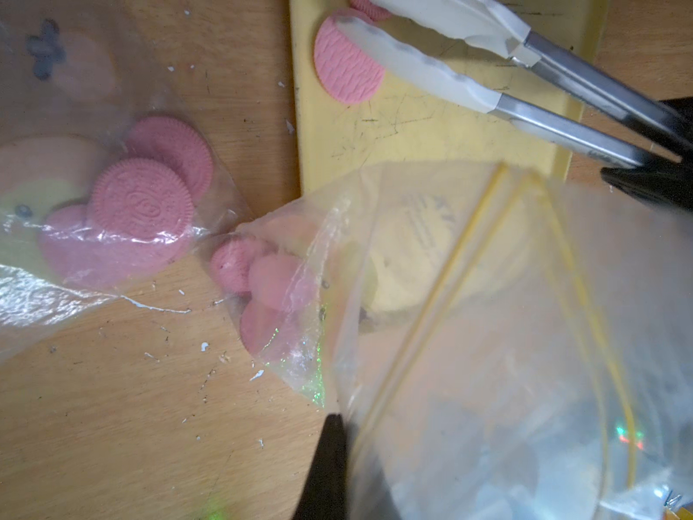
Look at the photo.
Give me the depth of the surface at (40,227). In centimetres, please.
14cm
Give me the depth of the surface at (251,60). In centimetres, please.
16cm
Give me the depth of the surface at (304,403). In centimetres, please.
25cm
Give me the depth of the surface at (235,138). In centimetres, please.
17cm
